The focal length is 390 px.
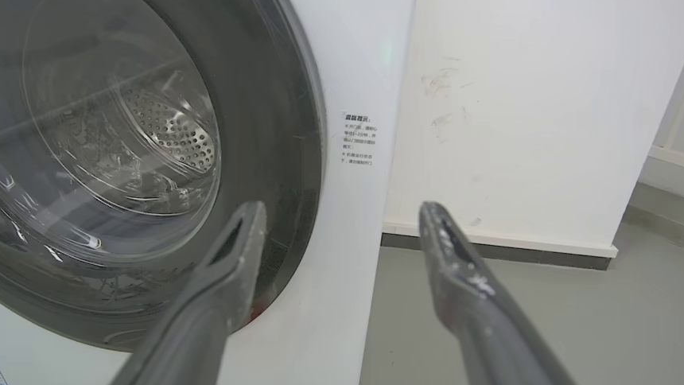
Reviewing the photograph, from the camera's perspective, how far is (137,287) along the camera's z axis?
1.433 feet

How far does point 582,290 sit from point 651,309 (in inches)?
5.94

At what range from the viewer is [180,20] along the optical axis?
0.990ft

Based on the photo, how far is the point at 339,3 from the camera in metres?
0.319

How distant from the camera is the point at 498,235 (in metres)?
1.060

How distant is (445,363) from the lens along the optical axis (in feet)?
2.498

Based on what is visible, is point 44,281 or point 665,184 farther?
point 665,184

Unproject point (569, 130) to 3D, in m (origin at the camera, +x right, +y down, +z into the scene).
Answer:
(0.529, -0.144, 0.915)

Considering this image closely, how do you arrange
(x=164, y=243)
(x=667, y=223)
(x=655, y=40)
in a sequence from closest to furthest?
1. (x=164, y=243)
2. (x=655, y=40)
3. (x=667, y=223)

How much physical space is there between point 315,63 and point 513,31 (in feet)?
2.258

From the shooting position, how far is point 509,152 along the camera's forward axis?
962 mm

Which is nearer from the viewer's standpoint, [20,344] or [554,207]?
[20,344]

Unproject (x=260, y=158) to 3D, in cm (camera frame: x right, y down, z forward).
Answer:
(-7.2, -3.0, 34.0)

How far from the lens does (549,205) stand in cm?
100.1

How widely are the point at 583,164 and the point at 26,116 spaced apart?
3.524 ft

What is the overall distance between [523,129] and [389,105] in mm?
702

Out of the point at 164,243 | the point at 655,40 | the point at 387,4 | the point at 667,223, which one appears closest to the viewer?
the point at 387,4

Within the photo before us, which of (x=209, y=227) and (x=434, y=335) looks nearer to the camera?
(x=209, y=227)

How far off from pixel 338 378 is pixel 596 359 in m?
0.583

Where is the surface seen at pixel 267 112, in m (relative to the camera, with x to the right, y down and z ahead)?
(-0.062, -0.066, 0.319)

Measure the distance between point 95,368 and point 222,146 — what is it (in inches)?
17.40

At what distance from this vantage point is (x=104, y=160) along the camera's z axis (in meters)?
0.464

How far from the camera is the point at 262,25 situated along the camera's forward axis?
11.26 inches
